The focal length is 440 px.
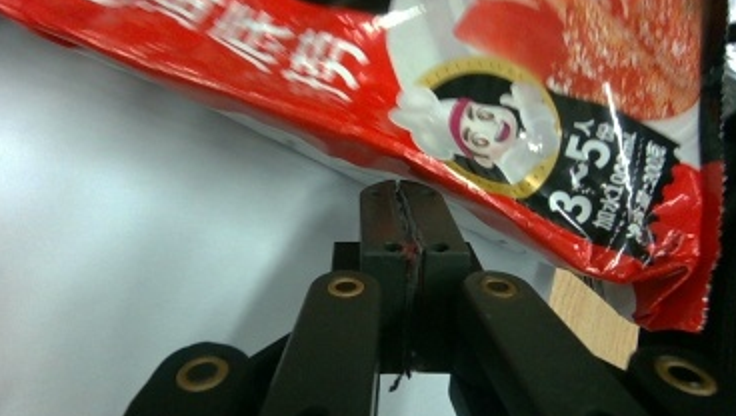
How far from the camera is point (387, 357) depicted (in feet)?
0.271

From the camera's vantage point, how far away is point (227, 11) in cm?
8.8

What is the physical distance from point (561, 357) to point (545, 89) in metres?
0.084

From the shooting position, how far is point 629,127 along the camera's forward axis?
0.124m

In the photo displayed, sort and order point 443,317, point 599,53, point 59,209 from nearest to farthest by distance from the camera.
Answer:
1. point 443,317
2. point 59,209
3. point 599,53

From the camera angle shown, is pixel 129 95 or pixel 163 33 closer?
pixel 163 33

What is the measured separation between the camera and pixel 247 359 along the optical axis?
60 mm

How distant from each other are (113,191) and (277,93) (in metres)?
0.054

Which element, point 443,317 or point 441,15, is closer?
point 443,317

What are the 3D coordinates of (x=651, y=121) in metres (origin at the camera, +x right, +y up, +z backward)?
(0.081, 0.025, -0.125)

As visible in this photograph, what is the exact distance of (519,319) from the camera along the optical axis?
0.066 meters

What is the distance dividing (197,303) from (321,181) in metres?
0.043

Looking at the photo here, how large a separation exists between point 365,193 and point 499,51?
0.188 ft

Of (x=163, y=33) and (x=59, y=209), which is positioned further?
(x=59, y=209)

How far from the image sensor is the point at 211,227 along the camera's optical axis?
111 millimetres

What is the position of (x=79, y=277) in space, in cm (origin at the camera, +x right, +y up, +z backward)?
(-6.8, -1.6, -10.0)

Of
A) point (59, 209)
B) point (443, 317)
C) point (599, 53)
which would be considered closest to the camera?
point (443, 317)

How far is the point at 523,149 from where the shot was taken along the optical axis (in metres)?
0.117

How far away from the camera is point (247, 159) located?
0.389 ft

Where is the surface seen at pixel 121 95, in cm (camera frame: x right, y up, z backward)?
(-6.7, 3.1, -11.5)

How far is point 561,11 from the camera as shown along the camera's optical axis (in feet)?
0.408

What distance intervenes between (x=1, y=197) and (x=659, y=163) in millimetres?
172

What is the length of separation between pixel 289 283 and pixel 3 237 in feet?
0.222
